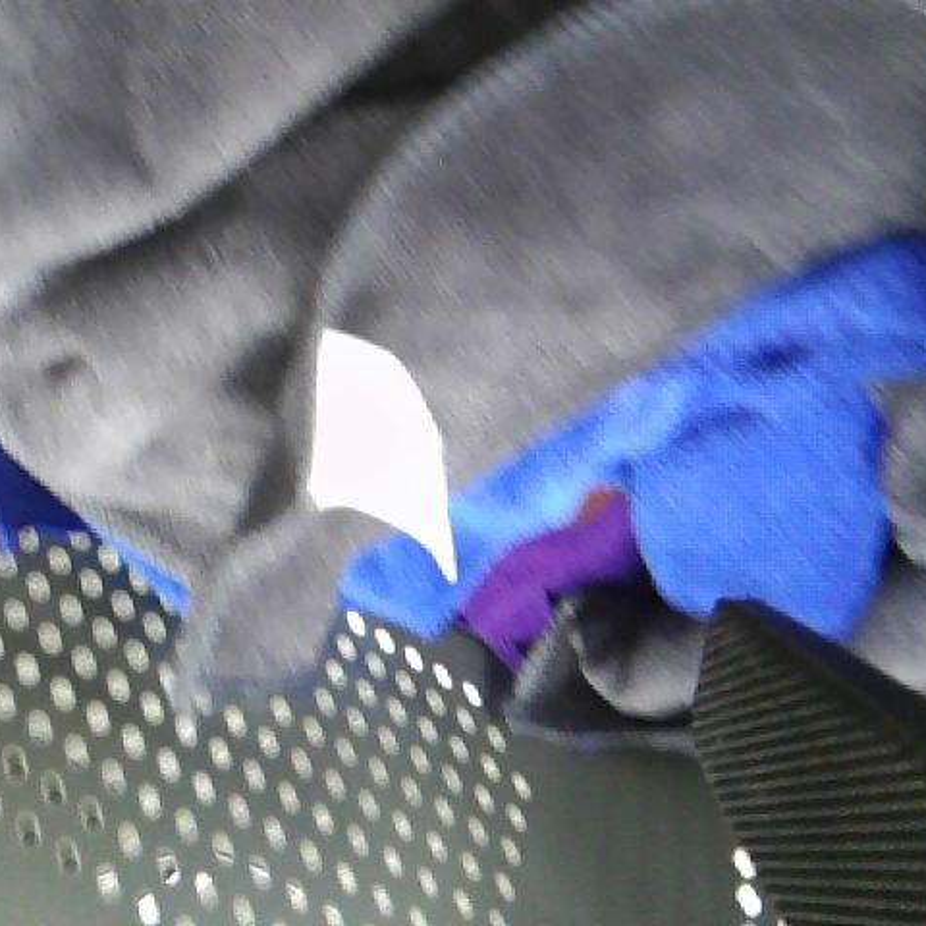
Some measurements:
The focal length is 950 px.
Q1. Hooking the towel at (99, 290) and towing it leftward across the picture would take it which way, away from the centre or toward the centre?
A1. Away from the centre

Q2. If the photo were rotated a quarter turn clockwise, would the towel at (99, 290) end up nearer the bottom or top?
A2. Top

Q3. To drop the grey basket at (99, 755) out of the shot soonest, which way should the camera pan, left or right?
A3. Right

